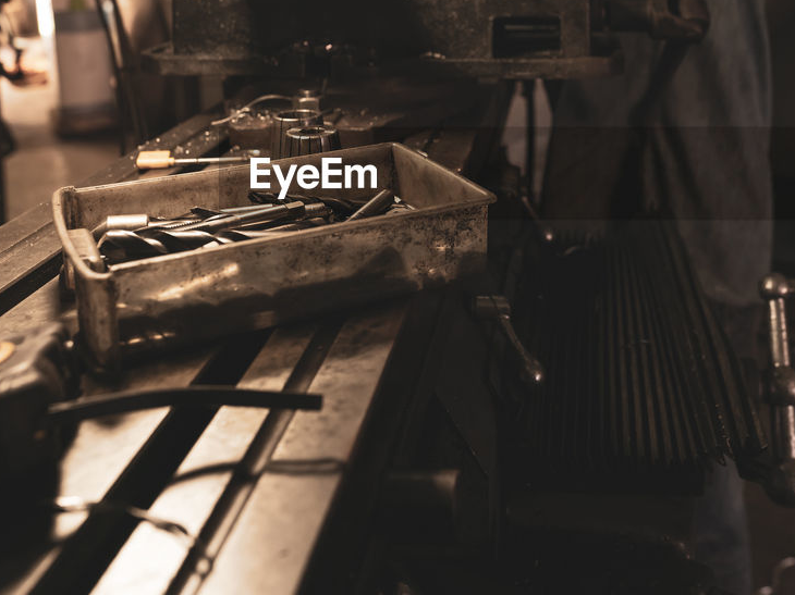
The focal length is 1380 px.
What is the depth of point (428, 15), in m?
1.55
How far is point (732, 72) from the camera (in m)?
1.88
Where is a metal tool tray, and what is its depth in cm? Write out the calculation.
Position in the image: (269, 261)
Edges: (77, 286), (482, 219)
Size in pixels = √((482 − 77)² + (286 − 219)²) = 411 px
True size ≈ 30.5 cm
Depth = focal length × true size / size in pixels = 1380 × 30.5 / 411 = 102.4 cm
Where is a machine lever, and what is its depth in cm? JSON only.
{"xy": [791, 382], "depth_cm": 132.6}
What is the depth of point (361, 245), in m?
1.03
